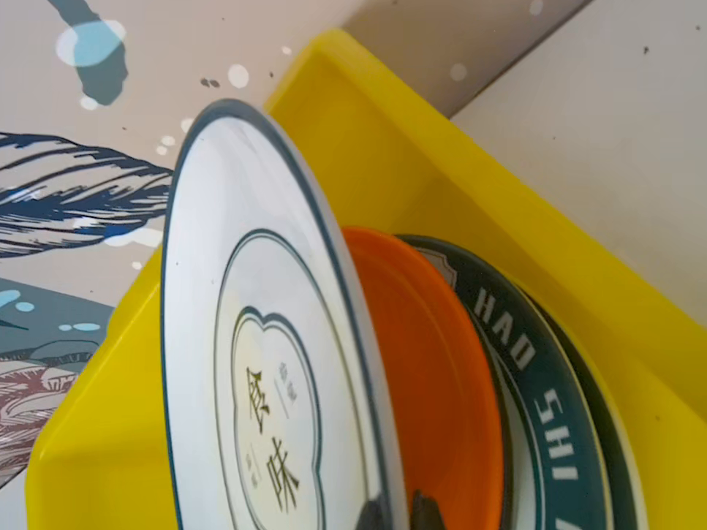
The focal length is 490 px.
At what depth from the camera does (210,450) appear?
196 mm

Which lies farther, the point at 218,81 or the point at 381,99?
the point at 218,81

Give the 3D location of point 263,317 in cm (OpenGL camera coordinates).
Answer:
(-2.7, -1.5, -15.9)

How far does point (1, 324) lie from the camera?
1.171 feet

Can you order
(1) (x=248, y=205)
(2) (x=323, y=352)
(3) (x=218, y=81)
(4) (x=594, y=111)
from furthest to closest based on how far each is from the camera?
(3) (x=218, y=81) → (4) (x=594, y=111) → (1) (x=248, y=205) → (2) (x=323, y=352)

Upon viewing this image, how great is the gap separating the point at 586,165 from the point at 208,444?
7.52 inches

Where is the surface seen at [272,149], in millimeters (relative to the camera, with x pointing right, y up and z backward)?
(-19, 27, -124)

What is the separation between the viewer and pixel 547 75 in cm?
23.4

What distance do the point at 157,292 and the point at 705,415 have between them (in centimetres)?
20.9

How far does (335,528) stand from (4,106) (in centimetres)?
22.8

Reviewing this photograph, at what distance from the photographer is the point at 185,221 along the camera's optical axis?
0.188m

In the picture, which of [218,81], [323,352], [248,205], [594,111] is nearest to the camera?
[323,352]

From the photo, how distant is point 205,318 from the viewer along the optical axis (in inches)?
7.58

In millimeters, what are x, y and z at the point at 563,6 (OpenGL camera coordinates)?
(113, 129, -248)

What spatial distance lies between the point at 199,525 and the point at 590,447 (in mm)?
147

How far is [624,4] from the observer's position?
21.5cm

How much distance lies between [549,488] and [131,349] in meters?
0.190

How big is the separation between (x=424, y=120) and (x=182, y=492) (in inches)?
6.61

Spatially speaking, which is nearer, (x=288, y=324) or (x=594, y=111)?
(x=288, y=324)

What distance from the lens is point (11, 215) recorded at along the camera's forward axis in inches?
11.31

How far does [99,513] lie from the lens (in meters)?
0.248

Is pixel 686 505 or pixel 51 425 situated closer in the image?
pixel 686 505

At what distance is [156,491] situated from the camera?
27.1 centimetres
